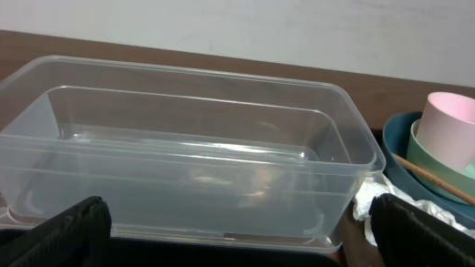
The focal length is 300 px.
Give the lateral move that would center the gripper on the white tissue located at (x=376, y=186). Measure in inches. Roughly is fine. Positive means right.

6

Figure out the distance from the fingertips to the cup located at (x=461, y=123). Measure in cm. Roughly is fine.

32

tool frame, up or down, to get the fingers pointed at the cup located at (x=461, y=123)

down

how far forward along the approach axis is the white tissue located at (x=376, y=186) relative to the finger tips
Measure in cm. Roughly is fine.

17

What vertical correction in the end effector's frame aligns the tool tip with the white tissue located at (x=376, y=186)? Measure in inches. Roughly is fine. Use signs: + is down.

5

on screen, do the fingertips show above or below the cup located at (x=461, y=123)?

below

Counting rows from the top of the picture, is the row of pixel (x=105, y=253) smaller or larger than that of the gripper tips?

larger

